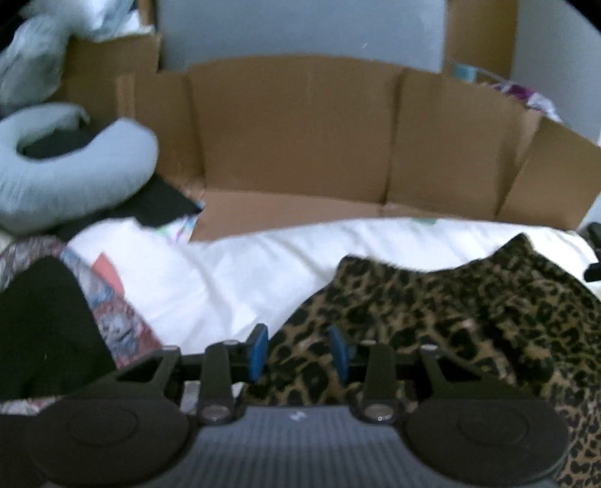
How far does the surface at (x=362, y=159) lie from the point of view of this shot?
The depth is 14.6 inches.
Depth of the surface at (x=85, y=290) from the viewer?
Roughly 7.2 inches from the viewpoint.
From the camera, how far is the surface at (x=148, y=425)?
Its depth is about 1.9 inches.
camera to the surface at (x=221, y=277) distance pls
10.3 inches.
